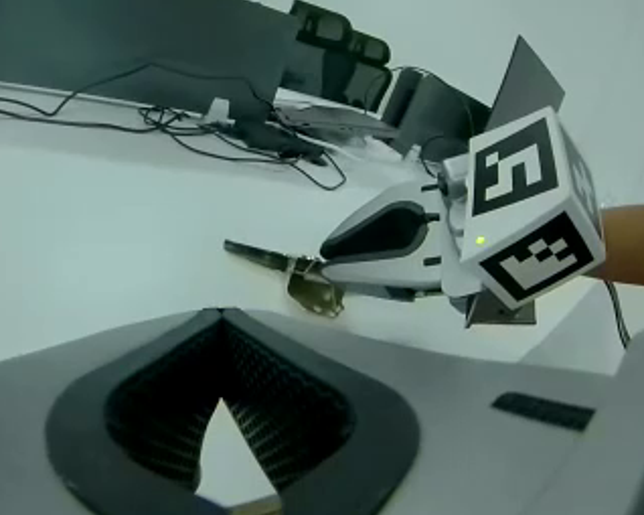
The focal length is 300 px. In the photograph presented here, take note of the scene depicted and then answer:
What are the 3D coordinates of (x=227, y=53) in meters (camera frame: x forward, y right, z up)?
(0.454, -0.154, 0.368)

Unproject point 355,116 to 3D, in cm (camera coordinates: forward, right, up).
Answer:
(72.3, 9.8, 33.7)

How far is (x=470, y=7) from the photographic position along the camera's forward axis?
4.842 feet

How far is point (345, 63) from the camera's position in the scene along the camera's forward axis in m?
1.345

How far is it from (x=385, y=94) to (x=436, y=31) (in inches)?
21.36

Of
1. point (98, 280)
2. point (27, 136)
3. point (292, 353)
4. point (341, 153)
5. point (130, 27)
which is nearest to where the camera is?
point (292, 353)

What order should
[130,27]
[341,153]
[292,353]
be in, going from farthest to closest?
[341,153], [130,27], [292,353]

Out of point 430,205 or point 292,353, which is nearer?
point 292,353

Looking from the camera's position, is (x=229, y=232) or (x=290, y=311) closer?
(x=290, y=311)

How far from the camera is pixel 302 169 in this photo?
0.551 m

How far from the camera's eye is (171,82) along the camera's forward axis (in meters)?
0.439

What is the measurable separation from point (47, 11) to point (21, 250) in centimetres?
42.2

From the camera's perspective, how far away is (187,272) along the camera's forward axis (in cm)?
26.3

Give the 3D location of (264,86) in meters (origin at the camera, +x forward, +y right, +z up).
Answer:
(0.541, -0.100, 0.339)

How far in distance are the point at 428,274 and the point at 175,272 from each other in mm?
201

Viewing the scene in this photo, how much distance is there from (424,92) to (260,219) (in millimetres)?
660

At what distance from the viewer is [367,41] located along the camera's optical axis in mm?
1666

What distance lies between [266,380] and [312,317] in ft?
0.669

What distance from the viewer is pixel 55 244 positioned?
0.199m

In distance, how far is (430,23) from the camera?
169.0cm

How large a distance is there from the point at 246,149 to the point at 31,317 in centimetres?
43.2

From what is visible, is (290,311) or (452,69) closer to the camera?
(290,311)

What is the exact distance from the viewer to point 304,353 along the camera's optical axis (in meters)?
0.094
